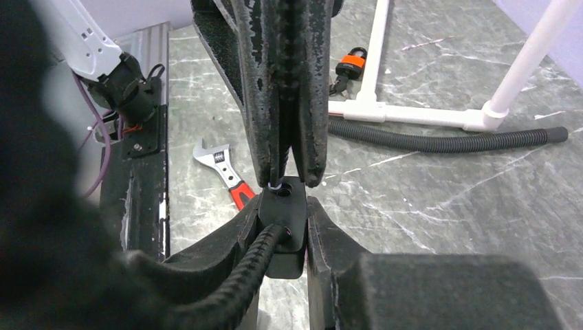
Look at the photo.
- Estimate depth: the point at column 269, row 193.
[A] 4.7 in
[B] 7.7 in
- [A] 4.7 in
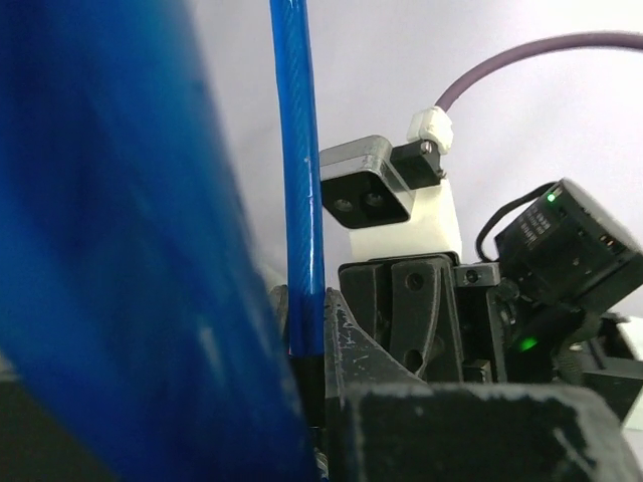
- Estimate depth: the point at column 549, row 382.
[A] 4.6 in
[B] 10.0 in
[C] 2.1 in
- [B] 10.0 in
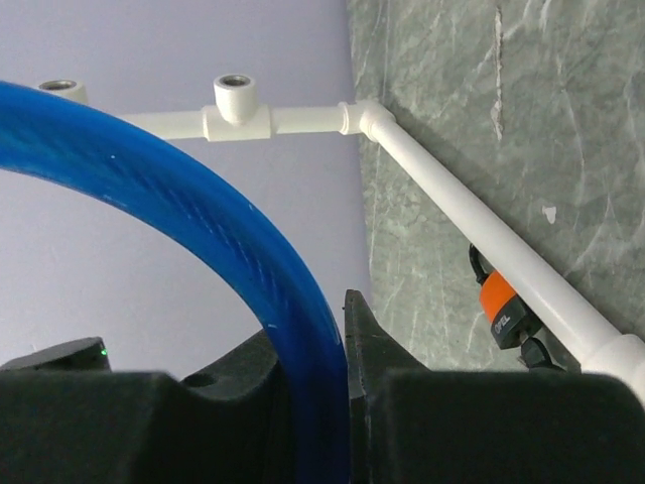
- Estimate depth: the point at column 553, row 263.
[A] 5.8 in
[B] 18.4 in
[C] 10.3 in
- [C] 10.3 in
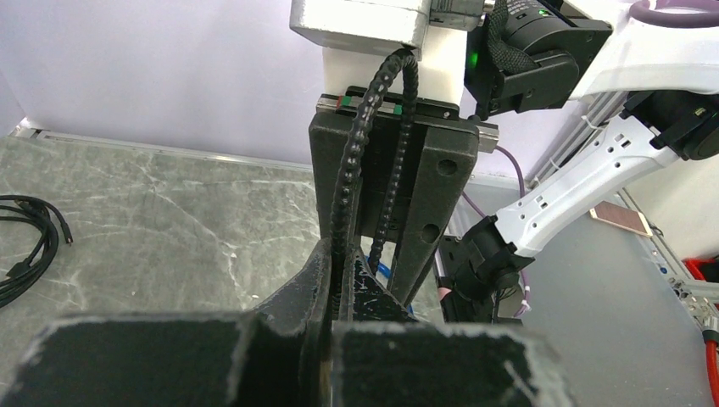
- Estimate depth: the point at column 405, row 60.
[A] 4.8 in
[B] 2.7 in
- [A] 4.8 in
